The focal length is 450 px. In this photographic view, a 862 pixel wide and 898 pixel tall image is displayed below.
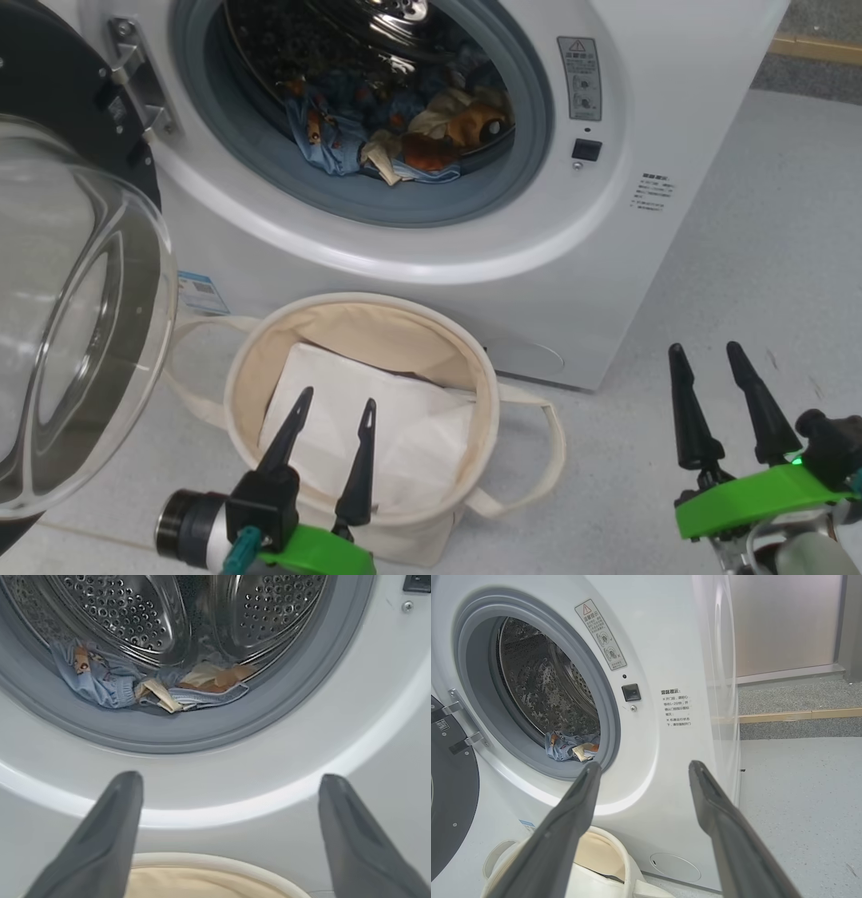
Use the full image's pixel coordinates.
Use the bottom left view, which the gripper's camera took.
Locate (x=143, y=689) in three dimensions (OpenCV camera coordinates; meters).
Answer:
(-0.071, -0.047, 0.448)

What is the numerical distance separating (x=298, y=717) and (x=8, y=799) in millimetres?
285

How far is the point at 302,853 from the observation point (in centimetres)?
45.5

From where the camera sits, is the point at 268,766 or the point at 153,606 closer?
the point at 268,766

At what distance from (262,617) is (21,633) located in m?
0.394

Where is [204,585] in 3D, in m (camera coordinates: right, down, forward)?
(-0.015, -0.230, 0.674)

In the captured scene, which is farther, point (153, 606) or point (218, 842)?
point (153, 606)

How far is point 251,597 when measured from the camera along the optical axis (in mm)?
681

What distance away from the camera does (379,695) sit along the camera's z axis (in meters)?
0.372

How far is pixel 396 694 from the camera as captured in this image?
1.211ft

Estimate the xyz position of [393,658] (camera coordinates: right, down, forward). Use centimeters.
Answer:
(14.7, -6.5, 35.5)

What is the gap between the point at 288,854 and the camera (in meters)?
0.457

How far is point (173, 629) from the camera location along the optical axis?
0.714 m

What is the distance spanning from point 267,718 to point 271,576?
36.9 cm

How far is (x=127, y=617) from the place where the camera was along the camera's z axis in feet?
2.340

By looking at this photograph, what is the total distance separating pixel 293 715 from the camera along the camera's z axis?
0.393m

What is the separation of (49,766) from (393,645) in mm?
330

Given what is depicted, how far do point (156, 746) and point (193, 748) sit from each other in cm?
3.4

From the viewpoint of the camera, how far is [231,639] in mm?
708

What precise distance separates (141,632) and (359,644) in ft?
1.476
